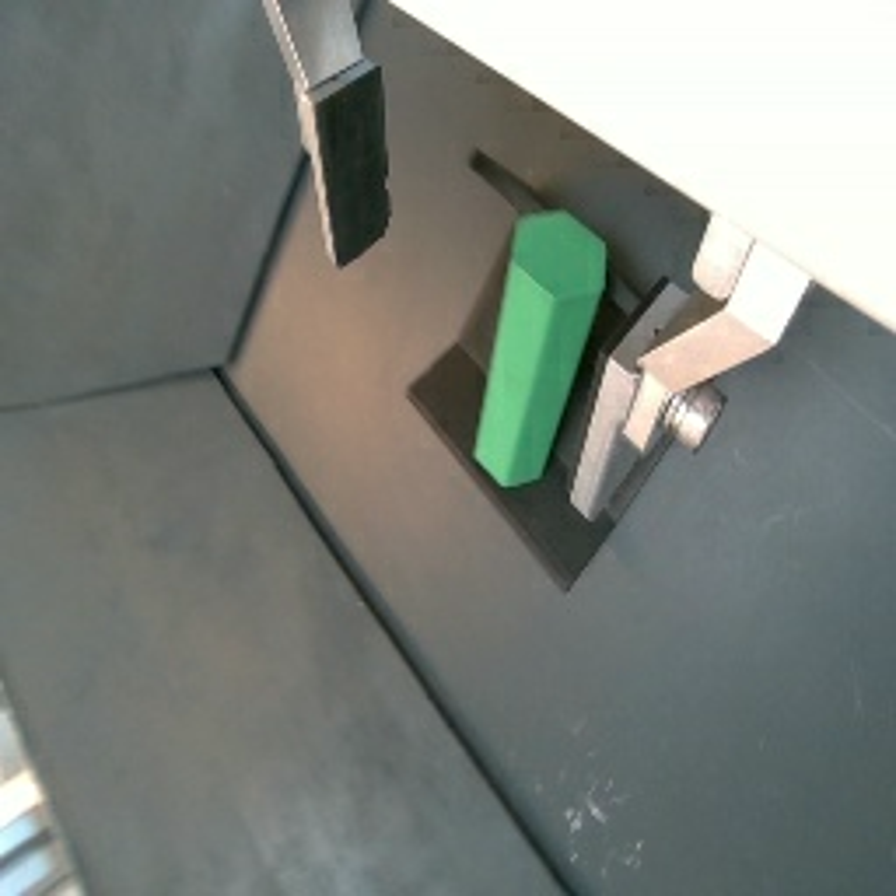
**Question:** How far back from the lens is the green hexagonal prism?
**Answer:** 20.7 centimeters.

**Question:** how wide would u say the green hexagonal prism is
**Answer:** 3.5 centimeters.

